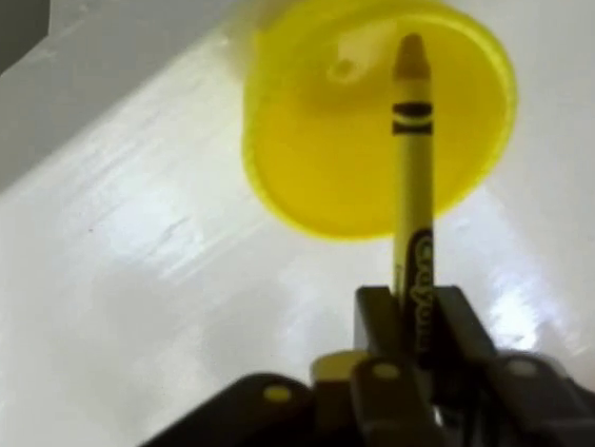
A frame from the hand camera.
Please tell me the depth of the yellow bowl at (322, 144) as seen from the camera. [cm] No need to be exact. 18 cm
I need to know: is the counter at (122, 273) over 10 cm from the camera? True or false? True
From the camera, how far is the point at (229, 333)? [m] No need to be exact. 0.25 m
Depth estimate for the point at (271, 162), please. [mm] 173 mm
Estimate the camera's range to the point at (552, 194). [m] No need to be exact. 0.24 m
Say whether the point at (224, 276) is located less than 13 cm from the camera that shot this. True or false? False
